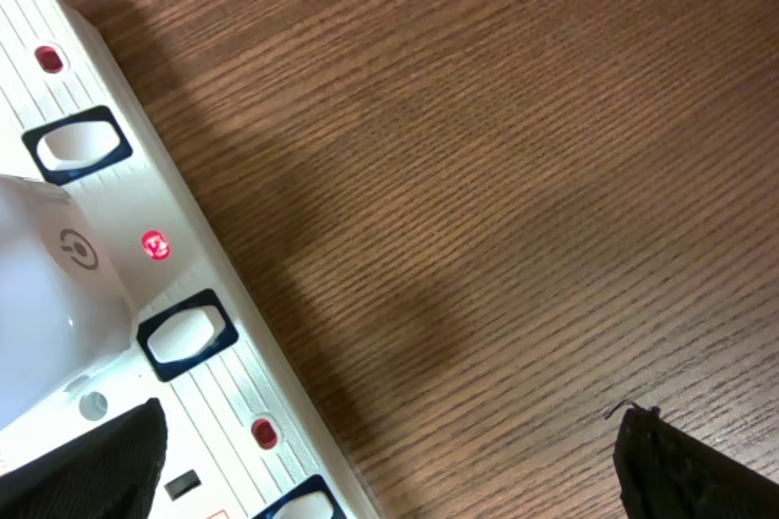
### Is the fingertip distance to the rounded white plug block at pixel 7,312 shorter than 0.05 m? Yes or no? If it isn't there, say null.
No.

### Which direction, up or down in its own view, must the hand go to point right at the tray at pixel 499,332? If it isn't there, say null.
null

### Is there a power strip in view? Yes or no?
Yes.

